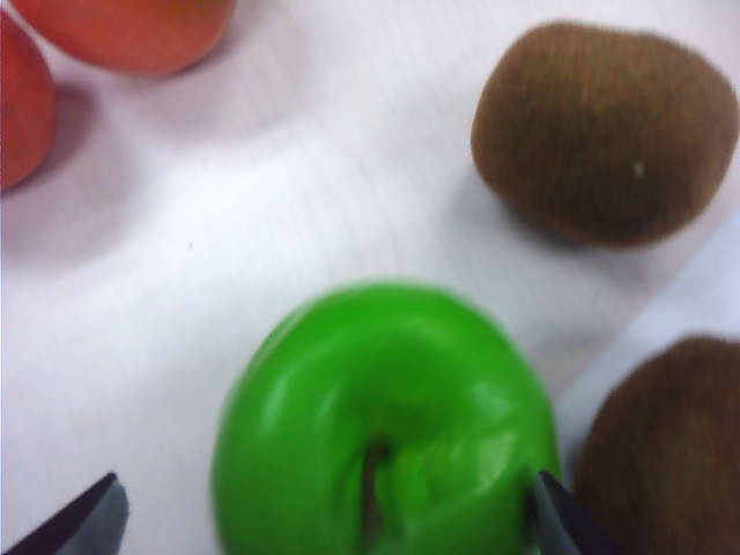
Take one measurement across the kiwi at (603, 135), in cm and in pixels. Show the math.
Actual span ≈ 6.0 cm
Edges: (568, 240), (638, 32)
Apparent span = sqrt((638 - 568)^2 + (240 - 32)^2) = 219 px
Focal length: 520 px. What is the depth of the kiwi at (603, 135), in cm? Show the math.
Depth = focal length * actual span / apparent span = 520 * 6.0 / 219 = 14.2 cm
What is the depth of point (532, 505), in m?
0.10
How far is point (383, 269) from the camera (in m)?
0.18
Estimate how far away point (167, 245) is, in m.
0.19
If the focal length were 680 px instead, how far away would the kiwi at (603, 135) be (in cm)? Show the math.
Depth = focal length * actual span / apparent span = 680 * 6.0 / 219 = 18.6 cm
